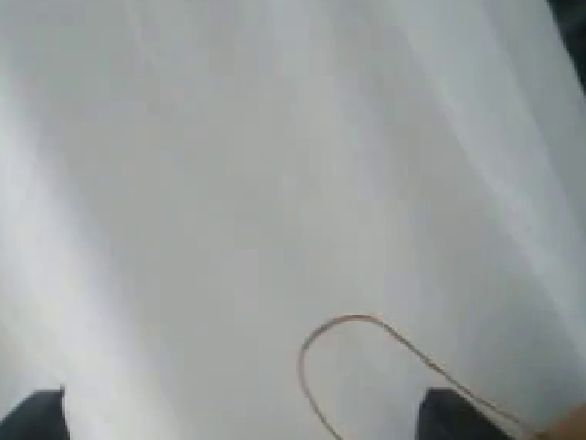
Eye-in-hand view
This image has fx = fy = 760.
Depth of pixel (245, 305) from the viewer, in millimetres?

approx. 633 millimetres

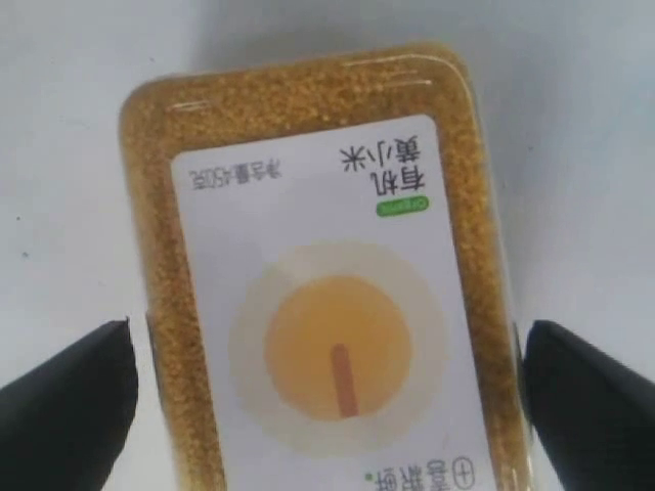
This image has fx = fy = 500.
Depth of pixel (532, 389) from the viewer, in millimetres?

approx. 116 millimetres

